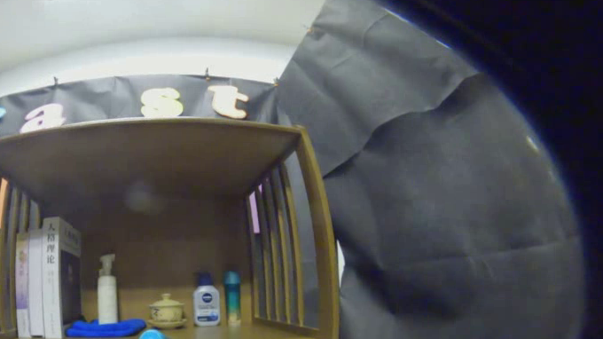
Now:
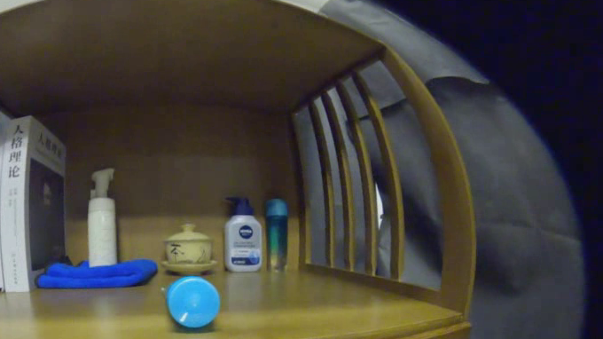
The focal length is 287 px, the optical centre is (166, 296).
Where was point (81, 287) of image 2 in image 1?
[94, 336]
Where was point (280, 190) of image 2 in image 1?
[235, 263]
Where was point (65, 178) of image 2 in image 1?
[80, 258]
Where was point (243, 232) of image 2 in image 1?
[205, 297]
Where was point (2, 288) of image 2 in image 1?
[42, 336]
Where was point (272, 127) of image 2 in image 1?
[231, 211]
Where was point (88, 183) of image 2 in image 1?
[97, 263]
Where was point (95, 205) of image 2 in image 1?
[102, 281]
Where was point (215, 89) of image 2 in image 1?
[185, 187]
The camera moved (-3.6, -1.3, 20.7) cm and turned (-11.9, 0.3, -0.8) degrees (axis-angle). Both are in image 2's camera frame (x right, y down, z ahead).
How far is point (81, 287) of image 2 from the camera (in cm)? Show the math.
In image 1: (94, 336)
Lens distortion: too large to triangulate
Depth: about 33.3 cm
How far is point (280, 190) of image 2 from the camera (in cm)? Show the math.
In image 1: (235, 263)
Lens distortion: too large to triangulate
Depth: about 46.5 cm
